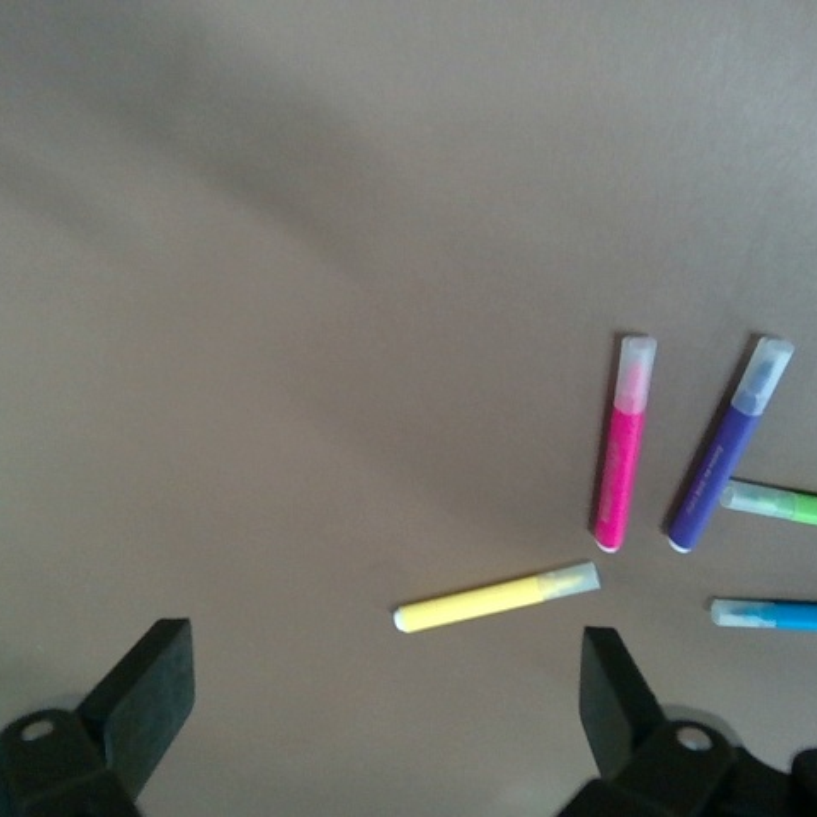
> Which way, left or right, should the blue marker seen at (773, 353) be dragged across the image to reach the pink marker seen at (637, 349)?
left
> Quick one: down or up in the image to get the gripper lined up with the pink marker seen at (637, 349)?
up
